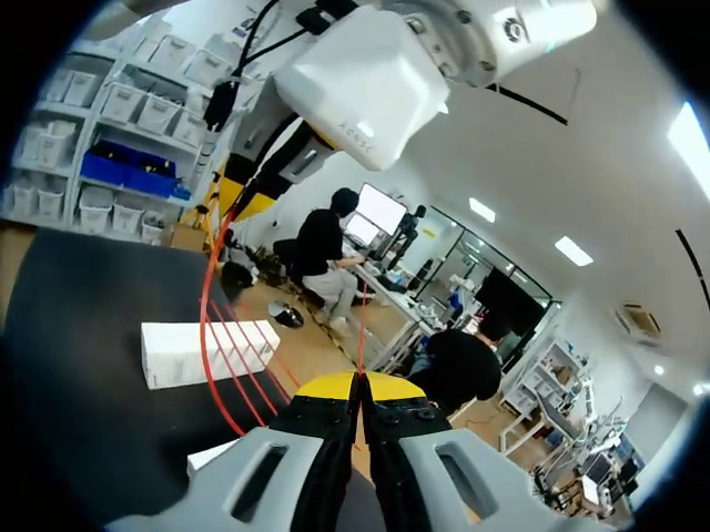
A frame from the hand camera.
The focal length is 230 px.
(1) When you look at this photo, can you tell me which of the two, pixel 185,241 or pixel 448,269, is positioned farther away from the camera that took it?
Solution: pixel 448,269
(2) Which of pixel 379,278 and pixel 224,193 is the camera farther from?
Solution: pixel 379,278
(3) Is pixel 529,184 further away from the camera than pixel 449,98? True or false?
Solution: true
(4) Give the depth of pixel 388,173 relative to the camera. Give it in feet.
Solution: 12.8 feet
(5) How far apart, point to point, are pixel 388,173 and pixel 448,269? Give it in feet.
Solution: 9.1 feet
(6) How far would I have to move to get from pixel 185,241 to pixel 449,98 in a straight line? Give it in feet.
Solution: 8.5 feet
